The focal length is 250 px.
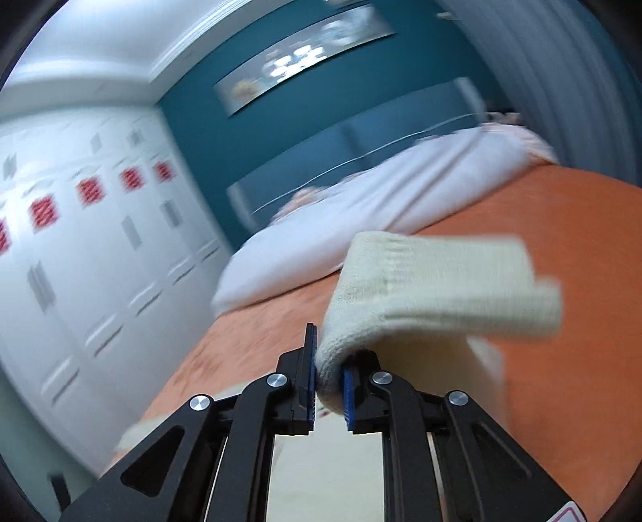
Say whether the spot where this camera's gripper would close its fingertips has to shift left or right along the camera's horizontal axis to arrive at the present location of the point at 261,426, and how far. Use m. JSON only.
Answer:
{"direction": "left", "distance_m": 0.018}

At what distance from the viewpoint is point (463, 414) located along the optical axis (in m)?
0.058

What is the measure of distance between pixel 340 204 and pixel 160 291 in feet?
4.482

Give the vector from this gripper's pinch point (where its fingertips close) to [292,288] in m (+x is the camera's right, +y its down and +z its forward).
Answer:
(-0.092, 0.017, 0.606)

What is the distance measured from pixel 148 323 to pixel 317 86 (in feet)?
6.512

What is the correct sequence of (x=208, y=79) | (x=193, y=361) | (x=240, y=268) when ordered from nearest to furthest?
(x=193, y=361), (x=240, y=268), (x=208, y=79)

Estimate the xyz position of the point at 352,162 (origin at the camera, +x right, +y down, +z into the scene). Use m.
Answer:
(0.192, -0.717, 1.539)

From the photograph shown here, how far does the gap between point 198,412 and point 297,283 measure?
26.05 inches

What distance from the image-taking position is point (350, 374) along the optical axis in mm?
85

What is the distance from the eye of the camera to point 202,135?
1761 mm

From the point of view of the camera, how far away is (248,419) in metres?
0.060

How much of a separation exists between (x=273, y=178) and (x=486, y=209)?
145.4 centimetres

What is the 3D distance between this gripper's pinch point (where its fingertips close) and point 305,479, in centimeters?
20.3

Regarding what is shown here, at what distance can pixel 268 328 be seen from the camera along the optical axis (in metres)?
0.602

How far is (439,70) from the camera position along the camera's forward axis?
4.119 ft

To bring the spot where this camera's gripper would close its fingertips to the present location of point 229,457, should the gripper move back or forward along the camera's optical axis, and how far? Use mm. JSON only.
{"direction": "back", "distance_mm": 83}

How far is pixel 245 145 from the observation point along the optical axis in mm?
1738

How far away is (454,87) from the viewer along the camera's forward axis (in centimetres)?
121.7

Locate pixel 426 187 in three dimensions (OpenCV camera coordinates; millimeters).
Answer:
(296, -235, 642)

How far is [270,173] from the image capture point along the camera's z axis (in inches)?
65.29

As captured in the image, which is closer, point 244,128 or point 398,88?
point 398,88

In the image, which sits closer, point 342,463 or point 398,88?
point 342,463

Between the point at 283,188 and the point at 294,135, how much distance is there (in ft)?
1.397

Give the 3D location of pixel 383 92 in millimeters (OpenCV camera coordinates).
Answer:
(433, -1266, 1413)

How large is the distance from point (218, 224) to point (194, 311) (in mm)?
834

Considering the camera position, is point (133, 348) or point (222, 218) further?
point (222, 218)

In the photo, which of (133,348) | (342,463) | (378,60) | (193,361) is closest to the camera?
(342,463)
